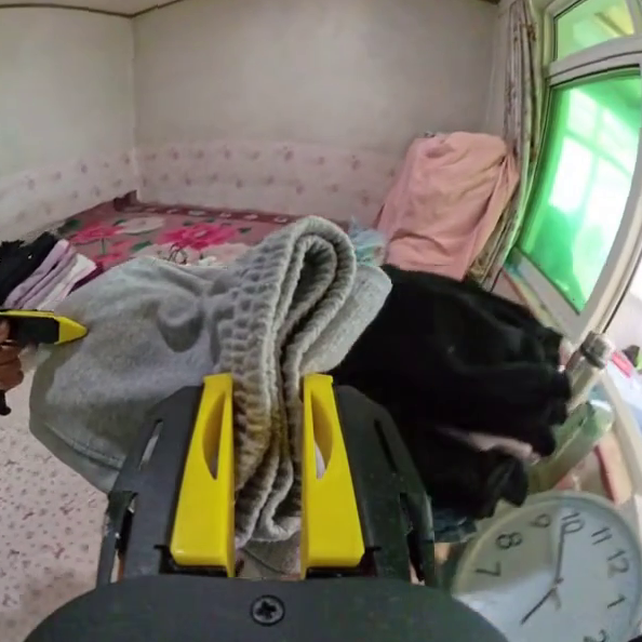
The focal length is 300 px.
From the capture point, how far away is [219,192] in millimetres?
2656

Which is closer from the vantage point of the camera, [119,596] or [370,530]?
[119,596]

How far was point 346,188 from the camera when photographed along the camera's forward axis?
8.185 ft

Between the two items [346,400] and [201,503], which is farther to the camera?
[346,400]

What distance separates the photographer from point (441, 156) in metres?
1.384

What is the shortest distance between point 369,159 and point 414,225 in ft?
3.953

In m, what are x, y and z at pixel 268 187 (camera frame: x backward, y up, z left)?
(-2.588, 1.199, 0.425)

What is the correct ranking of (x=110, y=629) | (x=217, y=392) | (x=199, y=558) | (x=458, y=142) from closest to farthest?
(x=110, y=629) < (x=199, y=558) < (x=217, y=392) < (x=458, y=142)

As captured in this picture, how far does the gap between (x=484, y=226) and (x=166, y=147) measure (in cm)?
279.9

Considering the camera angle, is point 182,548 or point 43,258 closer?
point 182,548

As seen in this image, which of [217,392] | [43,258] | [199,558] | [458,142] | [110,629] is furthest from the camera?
[458,142]

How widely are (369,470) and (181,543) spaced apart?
5.1 centimetres

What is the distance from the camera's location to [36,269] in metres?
0.658

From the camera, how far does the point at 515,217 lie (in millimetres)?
1396

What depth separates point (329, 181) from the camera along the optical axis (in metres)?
2.496

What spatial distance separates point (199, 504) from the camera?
59mm

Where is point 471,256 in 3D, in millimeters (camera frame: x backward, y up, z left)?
(-1473, 343, -767)

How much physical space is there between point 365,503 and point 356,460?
0.014 metres

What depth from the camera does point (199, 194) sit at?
8.745ft

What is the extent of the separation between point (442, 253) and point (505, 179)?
20.69 inches

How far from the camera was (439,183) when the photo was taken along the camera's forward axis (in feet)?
4.591

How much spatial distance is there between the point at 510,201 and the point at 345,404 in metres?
1.761

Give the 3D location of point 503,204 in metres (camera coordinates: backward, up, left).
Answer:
(-1.395, 0.614, -0.937)
